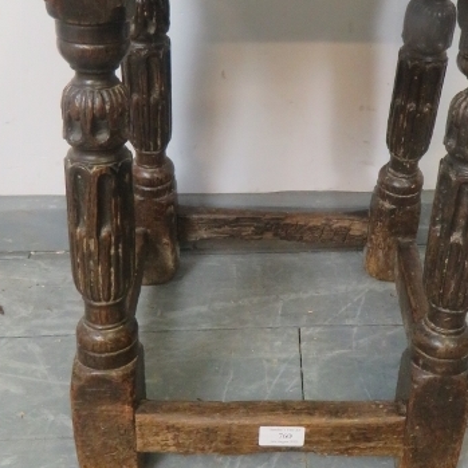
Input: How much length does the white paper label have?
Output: ~38 millimetres
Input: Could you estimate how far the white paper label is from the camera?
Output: ~970 millimetres
